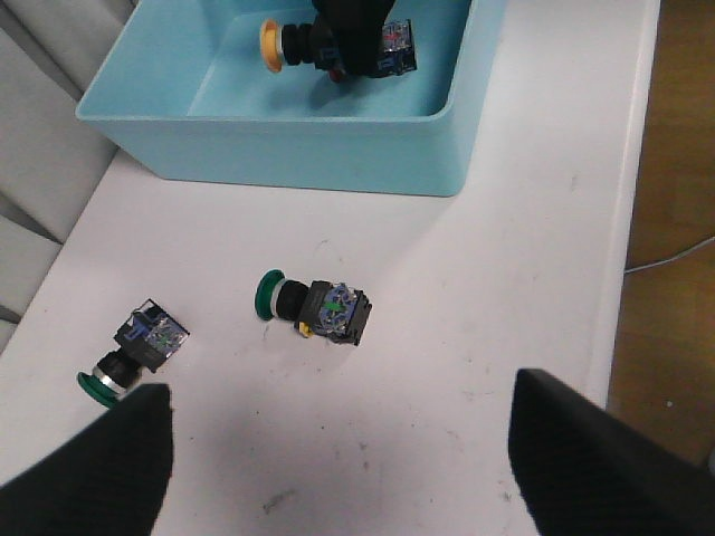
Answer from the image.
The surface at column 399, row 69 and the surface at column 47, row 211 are 0.335m apart.
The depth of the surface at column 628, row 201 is 0.365m.
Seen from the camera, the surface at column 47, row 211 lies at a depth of 0.491m.
